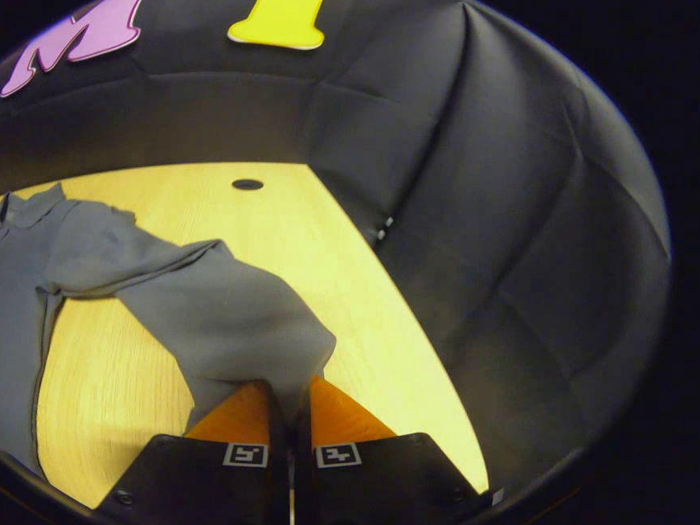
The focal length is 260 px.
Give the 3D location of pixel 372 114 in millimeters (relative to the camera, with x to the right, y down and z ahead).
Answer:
(66, -338, 449)

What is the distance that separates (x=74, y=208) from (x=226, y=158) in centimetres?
33.6

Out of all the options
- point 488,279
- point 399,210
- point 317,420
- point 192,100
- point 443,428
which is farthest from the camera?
point 399,210

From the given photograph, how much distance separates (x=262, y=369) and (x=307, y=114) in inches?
19.79

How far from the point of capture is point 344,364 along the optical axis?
0.19 metres

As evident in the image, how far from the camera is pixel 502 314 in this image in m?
0.47

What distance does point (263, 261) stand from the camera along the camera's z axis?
0.837ft

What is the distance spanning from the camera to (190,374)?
4.88 inches

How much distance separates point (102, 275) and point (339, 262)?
240mm

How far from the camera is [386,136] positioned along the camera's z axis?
48.4 cm

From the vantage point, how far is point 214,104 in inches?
13.32

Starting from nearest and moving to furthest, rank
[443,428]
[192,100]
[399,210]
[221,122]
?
[443,428] < [192,100] < [221,122] < [399,210]

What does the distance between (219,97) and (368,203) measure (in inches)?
16.34

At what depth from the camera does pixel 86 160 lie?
28.0cm

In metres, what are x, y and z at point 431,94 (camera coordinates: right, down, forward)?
(0.202, -0.395, 0.421)

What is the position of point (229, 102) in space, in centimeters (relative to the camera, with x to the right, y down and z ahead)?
(-19.5, -33.7, 34.9)

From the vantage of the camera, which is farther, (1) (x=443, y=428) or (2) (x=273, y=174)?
(2) (x=273, y=174)

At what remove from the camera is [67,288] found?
11.8cm

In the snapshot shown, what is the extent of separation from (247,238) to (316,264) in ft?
0.29

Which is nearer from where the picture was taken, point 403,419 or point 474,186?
point 403,419

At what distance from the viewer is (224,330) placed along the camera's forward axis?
0.15m

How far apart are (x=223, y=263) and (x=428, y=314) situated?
508 mm
